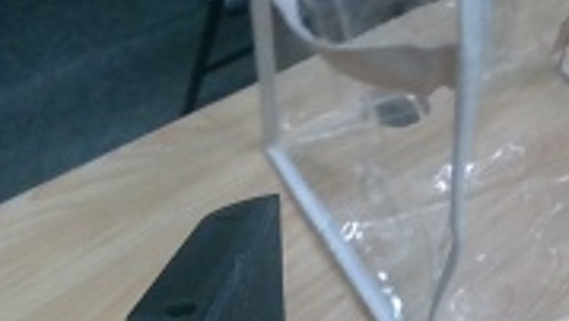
camera-nearest of the surface at (230, 119) and the surface at (109, 68) = surface at (230, 119)
3D distance between the surface at (135, 284) and the surface at (507, 201) (centimetres) = 22.8
lens-to-surface at (135, 284) distance (centimetres) = 39.7
the surface at (259, 128) z-depth (centimetres) = 49.3
the surface at (259, 128) ↔ the surface at (109, 68) distance (centimetres) = 121.9
the surface at (230, 119) → the surface at (363, 227) length (centimetres) = 14.1
estimated depth of the surface at (106, 246) (centimetres) = 42.0
